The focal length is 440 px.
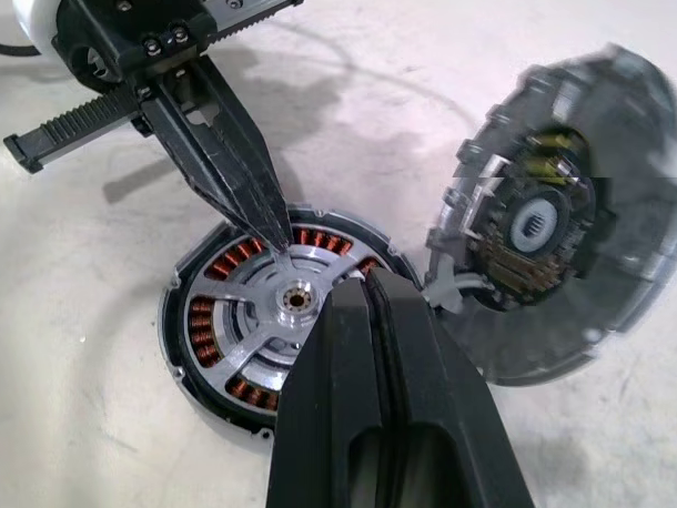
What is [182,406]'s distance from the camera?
15.3cm

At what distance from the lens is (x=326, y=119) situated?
23.8cm

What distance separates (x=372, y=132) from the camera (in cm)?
23.4

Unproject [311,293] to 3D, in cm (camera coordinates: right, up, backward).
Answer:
(-1.0, -1.4, -16.0)

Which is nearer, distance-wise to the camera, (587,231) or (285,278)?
(587,231)

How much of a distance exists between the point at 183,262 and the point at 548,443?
144 mm

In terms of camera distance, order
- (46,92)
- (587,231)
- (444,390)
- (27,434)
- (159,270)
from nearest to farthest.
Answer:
1. (444,390)
2. (587,231)
3. (27,434)
4. (159,270)
5. (46,92)

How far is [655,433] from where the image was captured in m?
0.157

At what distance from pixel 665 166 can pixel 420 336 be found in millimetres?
65

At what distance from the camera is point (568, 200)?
0.111 meters

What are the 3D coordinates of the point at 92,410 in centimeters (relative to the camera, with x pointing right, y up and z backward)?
(-8.6, -5.5, -14.9)

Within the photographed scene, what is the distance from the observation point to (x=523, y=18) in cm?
31.1

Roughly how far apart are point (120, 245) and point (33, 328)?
0.150 ft

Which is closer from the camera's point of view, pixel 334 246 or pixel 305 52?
pixel 334 246

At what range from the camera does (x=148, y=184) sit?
205 mm

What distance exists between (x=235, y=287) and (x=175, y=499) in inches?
2.82

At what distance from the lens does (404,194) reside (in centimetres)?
21.2

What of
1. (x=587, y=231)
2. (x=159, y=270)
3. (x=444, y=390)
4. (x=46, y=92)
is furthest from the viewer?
(x=46, y=92)

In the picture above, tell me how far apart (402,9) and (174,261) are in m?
0.244

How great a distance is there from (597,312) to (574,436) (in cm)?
8.3

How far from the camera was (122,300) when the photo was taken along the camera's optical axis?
0.567ft

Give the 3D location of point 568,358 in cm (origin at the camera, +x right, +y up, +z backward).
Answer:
(5.1, -2.3, -9.8)

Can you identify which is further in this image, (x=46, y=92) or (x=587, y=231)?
(x=46, y=92)
